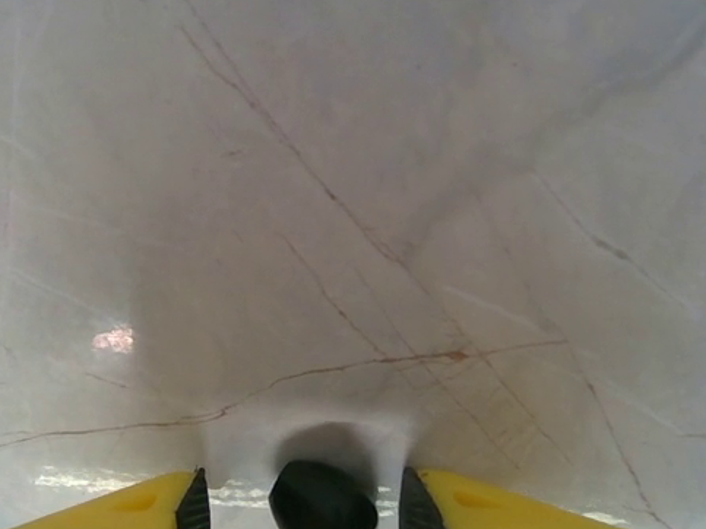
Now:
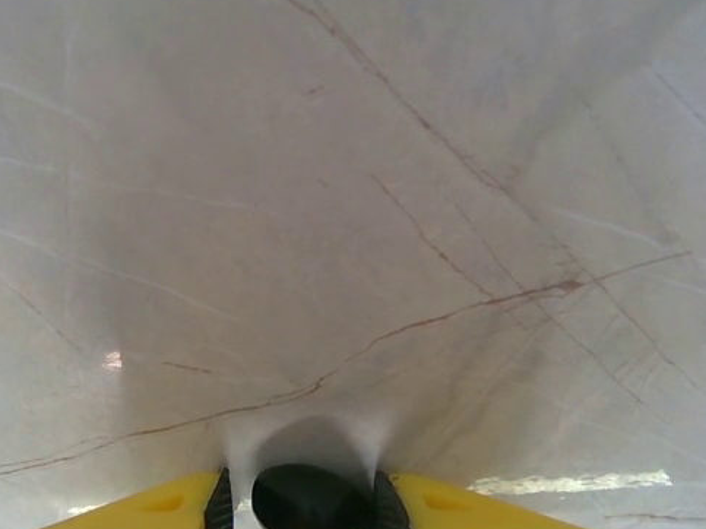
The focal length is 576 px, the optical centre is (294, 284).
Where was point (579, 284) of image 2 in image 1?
[465, 355]
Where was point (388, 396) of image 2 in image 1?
[286, 432]
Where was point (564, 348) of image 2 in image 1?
[450, 411]
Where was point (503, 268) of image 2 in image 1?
[396, 332]
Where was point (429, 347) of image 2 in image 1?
[326, 392]
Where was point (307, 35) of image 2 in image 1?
[229, 105]
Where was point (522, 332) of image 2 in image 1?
[412, 391]
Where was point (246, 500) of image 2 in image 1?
hidden
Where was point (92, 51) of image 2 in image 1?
[37, 93]
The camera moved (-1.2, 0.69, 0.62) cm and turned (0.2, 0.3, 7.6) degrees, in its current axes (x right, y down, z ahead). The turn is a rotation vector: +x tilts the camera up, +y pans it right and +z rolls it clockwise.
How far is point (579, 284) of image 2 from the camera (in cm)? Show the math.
Match in image 1: (465, 355)
Lens distortion: small
With the camera's turn undone = (465, 355) rotated by (-0.2, -0.3, -7.6) degrees = (470, 334)
Disparity in x = 470 - 579 = -109 px
Pixels from centre = 470 - 294 = 176 px
Depth = (focal length * move right - pixels from centre * move ahead) / disparity = (576 * (-1.2) - 176 * 0.62) / (-109) = (-691.2 - 109.12) / (-109) = -800.32 / (-109) = 7.3 cm
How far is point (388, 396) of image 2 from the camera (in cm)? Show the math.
Match in image 1: (286, 432)
Lens distortion: small
With the camera's turn undone = (286, 432) rotated by (-0.2, -0.3, -7.6) degrees = (303, 434)
Disparity in x = 303 - 388 = -85 px
Pixels from centre = 303 - 294 = 9 px
Depth = (focal length * move right - pixels from centre * move ahead) / disparity = (576 * (-1.2) - 9 * 0.62) / (-85) = (-691.2 - 5.58) / (-85) = -696.78 / (-85) = 8.2 cm
